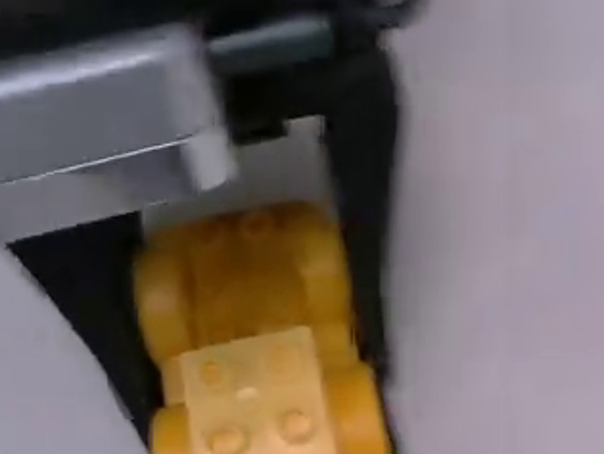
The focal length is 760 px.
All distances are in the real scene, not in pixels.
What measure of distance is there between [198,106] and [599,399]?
0.147m

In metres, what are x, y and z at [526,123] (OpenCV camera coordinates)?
(0.077, -0.036, 0.252)

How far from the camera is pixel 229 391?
18.1 centimetres

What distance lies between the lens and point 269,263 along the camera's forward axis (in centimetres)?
21.4

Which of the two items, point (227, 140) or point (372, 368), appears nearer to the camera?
point (227, 140)

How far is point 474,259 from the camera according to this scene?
0.755 ft

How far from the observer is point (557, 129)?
249 mm

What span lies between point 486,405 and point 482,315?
2.8 centimetres

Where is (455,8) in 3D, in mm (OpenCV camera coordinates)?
(58, -82, 281)

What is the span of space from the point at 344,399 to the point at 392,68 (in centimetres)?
8.1

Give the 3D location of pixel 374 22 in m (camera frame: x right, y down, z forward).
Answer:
(0.017, -0.048, 0.179)

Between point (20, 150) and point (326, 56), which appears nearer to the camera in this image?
point (20, 150)

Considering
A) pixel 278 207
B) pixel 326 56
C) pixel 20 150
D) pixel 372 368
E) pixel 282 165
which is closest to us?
pixel 20 150

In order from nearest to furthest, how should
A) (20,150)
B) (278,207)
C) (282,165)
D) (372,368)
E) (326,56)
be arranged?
(20,150) < (326,56) < (372,368) < (278,207) < (282,165)

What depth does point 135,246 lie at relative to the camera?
0.209 meters

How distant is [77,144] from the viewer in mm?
119

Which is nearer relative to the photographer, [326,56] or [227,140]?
[227,140]

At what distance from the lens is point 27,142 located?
11.9cm

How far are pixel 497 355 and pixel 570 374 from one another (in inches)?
0.86

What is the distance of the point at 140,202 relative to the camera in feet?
0.408

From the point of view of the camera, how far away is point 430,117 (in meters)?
0.258

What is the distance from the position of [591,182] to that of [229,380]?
13.4cm
